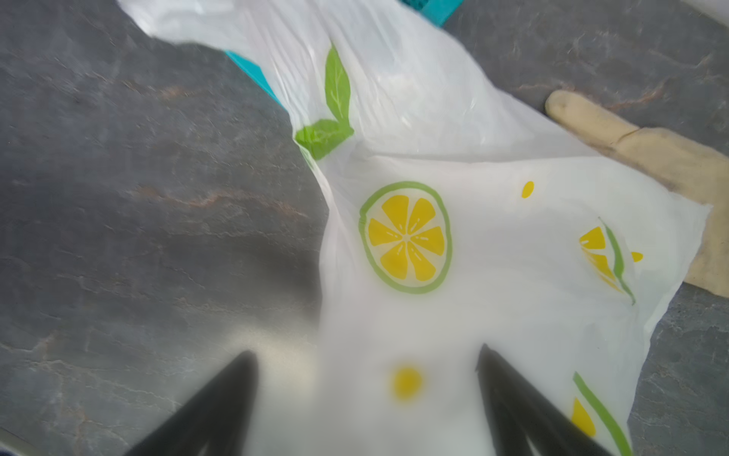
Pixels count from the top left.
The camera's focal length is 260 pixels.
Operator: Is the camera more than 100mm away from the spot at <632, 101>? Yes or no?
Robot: Yes
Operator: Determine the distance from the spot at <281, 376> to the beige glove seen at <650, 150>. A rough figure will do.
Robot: Approximately 438mm
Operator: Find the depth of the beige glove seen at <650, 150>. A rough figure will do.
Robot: Approximately 268mm
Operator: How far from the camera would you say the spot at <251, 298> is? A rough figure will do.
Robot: Approximately 256mm
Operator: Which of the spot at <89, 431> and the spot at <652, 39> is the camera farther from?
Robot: The spot at <652, 39>
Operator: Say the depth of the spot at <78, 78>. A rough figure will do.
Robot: Approximately 264mm
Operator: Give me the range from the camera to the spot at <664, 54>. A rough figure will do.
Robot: Approximately 287mm
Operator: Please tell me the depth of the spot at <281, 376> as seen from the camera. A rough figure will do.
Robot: Approximately 252mm
